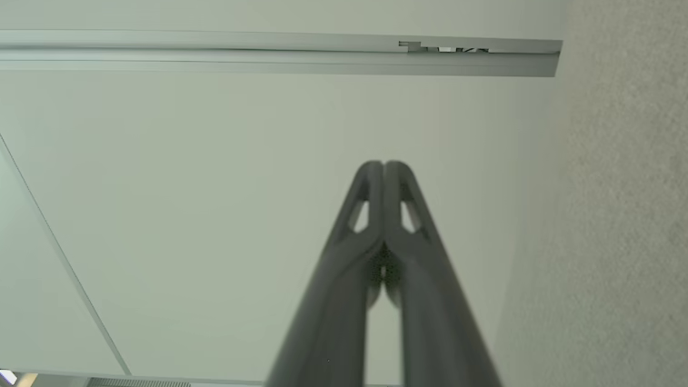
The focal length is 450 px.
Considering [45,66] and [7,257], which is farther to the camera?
[7,257]

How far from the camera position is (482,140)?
30.35 inches

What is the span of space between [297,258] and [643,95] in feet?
2.71

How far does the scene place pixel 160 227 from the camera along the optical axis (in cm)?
90.8

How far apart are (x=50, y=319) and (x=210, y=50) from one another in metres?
0.79

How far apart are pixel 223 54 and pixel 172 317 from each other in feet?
2.15

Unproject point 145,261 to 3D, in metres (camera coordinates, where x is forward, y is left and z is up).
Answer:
(0.967, 0.404, -0.136)

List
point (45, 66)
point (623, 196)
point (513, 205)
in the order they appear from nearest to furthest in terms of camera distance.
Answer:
point (623, 196), point (45, 66), point (513, 205)

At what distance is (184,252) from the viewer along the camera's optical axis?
943 mm

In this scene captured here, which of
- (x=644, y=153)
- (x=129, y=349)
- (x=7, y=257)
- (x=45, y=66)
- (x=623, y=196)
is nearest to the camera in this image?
(x=644, y=153)

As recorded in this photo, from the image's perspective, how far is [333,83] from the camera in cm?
72.7

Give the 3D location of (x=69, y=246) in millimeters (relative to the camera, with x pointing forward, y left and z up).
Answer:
(958, 552, -105)

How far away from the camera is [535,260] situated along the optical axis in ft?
1.37

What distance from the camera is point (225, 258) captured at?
0.95m

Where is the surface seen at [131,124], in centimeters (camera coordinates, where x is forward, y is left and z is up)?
(76.7, 35.3, 11.7)

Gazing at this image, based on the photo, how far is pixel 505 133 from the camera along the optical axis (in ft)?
2.48

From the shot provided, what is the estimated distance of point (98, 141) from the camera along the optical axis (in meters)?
0.79

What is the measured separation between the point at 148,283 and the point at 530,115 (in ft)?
2.80

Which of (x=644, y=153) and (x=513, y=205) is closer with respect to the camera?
(x=644, y=153)

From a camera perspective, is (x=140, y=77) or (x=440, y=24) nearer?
(x=440, y=24)

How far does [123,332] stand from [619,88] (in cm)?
118.5

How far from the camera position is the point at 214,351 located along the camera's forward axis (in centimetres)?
114.0

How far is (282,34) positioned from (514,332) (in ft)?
1.74
